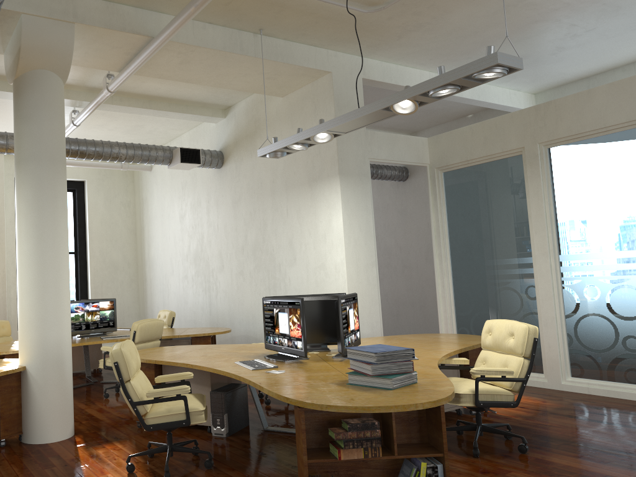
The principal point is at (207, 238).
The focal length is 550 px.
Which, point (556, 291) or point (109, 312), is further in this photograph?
point (109, 312)

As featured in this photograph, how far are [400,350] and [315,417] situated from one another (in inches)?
27.7

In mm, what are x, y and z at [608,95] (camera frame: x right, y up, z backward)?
(4373, 1557, -6015)

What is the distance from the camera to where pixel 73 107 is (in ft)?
28.1

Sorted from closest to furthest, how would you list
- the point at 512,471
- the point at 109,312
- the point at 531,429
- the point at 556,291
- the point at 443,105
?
the point at 512,471 → the point at 531,429 → the point at 556,291 → the point at 109,312 → the point at 443,105

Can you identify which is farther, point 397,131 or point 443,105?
point 397,131

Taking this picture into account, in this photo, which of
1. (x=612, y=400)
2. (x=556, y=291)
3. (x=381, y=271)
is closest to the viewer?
(x=612, y=400)

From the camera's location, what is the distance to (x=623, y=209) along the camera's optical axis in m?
5.96

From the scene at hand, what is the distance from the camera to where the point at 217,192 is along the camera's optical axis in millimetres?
9793

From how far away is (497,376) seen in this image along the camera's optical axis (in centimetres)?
454

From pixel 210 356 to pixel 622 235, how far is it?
4.66 m

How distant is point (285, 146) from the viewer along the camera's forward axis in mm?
5958

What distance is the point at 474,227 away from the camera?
750 centimetres

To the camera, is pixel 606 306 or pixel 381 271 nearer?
pixel 606 306

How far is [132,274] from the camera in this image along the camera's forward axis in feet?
42.5

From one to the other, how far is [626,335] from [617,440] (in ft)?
6.30

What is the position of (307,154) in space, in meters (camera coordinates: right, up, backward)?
(1.39, 1.16, -7.66)

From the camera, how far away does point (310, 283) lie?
7.61 metres

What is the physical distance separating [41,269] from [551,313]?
19.2ft

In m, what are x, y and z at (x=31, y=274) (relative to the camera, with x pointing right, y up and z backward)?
(-1.74, -0.35, -5.43)

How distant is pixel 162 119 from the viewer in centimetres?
993

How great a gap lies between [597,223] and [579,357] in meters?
1.55

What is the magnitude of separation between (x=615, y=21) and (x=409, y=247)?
5884 millimetres
